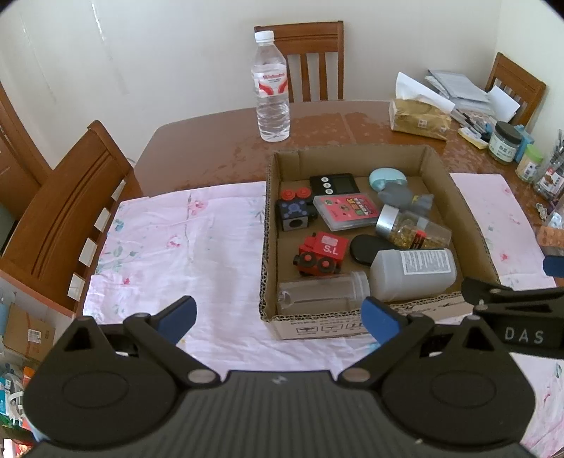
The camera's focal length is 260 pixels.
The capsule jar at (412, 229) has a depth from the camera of 27.3 cm.
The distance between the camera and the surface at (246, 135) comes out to 52.9 cm.
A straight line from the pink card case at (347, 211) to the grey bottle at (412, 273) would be 12.5 cm long.
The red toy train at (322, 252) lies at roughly 28.5 cm from the camera.
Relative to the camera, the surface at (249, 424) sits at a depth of 4.3 cm.
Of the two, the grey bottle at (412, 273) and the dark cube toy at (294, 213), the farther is the dark cube toy.
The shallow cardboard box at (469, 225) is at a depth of 26.2 cm.
